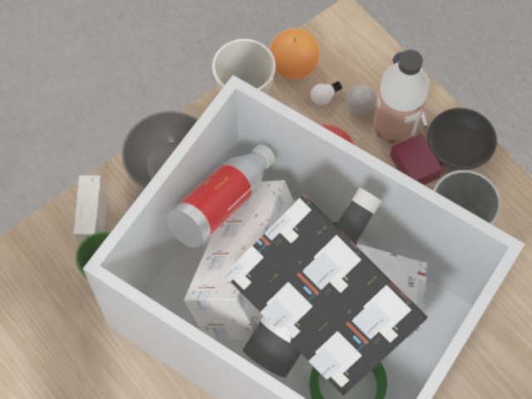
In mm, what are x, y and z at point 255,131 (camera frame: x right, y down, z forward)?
(-13, -86, 1380)

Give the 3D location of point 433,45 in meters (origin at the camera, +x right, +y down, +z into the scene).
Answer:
(0.361, -0.333, 2.334)

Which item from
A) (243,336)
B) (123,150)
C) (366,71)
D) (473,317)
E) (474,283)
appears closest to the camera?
(473,317)

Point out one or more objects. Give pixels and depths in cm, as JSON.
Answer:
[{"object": "bottle", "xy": [219, 196], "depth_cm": 129.2}, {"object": "bulb", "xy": [324, 92], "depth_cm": 152.5}]

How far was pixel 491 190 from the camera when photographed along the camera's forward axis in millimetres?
1391

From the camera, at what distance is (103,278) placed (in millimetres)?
1210

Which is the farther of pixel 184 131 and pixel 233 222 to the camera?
pixel 184 131

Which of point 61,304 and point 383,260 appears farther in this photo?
point 61,304

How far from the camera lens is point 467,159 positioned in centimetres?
151.1

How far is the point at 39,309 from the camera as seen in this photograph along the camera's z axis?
1.425 m

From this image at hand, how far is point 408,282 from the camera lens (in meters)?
1.316

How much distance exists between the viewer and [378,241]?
56.53 inches

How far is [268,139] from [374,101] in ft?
0.701

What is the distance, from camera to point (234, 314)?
125.6 centimetres

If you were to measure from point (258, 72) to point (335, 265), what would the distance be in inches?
16.80

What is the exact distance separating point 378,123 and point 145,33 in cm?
98.9

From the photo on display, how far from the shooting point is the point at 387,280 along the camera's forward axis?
118.9 cm

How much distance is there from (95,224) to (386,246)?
383 mm
